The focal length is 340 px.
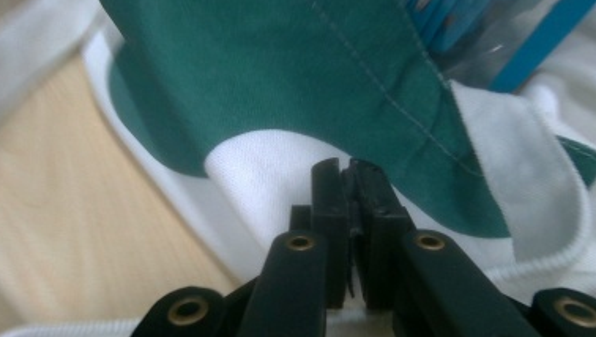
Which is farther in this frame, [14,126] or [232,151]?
[14,126]

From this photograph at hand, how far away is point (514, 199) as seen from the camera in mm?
124

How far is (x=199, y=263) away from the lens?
5.60 inches

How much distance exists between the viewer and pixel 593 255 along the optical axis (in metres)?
0.14

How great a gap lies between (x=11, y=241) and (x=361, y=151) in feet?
0.50

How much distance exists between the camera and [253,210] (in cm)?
11.8

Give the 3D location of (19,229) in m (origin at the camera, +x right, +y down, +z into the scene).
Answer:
(-0.119, 0.026, 0.151)

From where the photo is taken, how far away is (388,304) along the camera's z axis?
2.98 inches

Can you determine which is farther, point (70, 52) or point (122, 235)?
point (70, 52)

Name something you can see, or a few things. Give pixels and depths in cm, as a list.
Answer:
- white hem (270, 170): 12.9 cm

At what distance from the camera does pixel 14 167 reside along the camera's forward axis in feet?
0.54

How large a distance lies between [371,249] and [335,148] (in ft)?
0.26

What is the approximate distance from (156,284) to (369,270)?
0.10m

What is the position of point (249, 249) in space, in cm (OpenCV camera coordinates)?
(-1.8, 3.0, 12.9)

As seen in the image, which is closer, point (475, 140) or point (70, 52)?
point (475, 140)

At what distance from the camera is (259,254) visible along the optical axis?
0.13 m

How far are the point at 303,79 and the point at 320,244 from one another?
3.95 inches

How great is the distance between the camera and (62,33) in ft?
0.63
